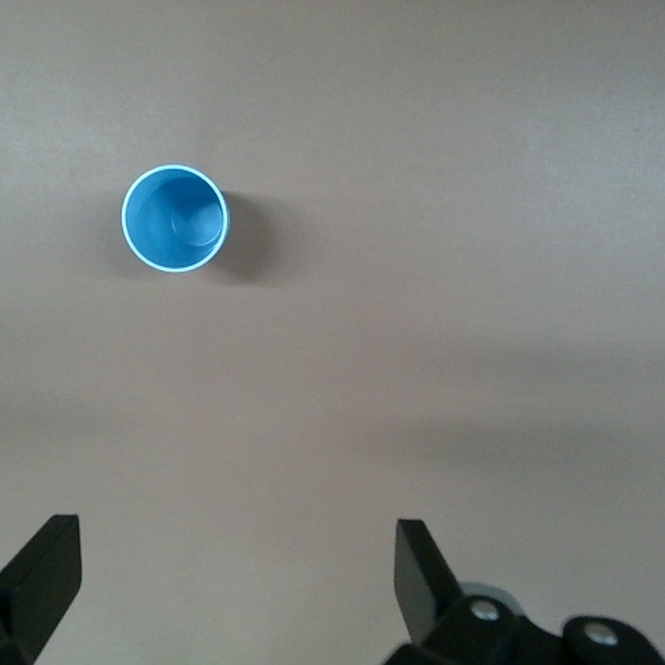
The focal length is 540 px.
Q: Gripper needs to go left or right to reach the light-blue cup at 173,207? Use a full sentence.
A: The side of the gripper that the light-blue cup at 173,207 is on is the left.
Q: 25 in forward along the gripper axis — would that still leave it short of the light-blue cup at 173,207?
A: No
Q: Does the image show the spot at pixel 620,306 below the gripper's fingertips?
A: No.
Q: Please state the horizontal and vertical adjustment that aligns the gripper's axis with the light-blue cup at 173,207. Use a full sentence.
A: The in-plane displacement from the gripper axis to the light-blue cup at 173,207 amounts to 3.2 in left and 5.4 in up.
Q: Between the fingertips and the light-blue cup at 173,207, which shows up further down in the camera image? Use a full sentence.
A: In the camera image, the fingertips appear further down.
